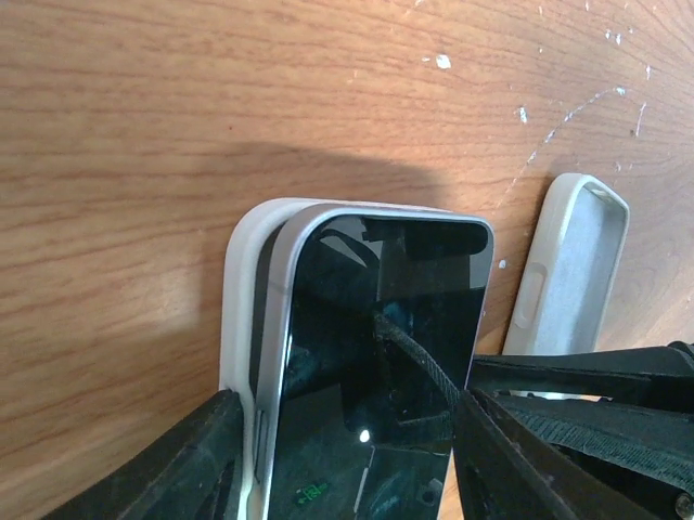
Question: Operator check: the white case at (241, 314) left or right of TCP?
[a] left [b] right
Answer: a

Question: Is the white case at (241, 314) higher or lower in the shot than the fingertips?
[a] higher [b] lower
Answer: a

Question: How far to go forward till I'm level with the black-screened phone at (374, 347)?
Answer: 11 mm

